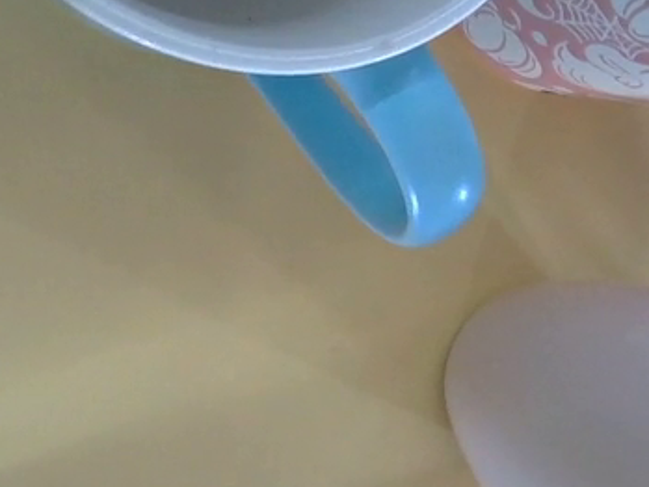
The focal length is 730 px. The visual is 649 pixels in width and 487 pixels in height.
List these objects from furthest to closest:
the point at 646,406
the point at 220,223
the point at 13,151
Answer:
1. the point at 220,223
2. the point at 13,151
3. the point at 646,406

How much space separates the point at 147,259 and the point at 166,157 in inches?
1.04

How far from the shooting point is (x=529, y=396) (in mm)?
176

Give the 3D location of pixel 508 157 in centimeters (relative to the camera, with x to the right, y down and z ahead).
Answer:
(5.4, -2.6, 21.4)

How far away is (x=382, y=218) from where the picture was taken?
123mm

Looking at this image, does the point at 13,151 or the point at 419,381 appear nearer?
the point at 13,151

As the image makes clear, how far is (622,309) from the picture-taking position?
6.88 inches

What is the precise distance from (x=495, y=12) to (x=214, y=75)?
0.232 feet

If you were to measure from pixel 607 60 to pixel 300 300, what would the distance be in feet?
0.326

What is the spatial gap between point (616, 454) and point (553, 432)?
2.0cm

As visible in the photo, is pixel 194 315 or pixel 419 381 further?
pixel 419 381

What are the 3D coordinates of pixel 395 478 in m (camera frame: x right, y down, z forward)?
(0.021, 0.070, 0.225)

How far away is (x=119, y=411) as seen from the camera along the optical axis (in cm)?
19.2

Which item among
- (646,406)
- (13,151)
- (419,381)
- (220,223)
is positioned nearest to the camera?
(646,406)

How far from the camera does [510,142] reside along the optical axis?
21.3 centimetres

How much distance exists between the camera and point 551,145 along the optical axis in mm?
219

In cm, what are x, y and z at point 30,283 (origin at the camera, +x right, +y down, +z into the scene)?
(-7.1, 1.0, 17.6)

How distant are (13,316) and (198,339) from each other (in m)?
0.046

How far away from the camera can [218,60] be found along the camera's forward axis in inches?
3.05

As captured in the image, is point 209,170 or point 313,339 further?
point 313,339

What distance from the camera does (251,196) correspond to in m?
0.190

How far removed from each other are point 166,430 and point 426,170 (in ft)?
0.411

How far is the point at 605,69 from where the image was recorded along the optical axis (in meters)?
0.154
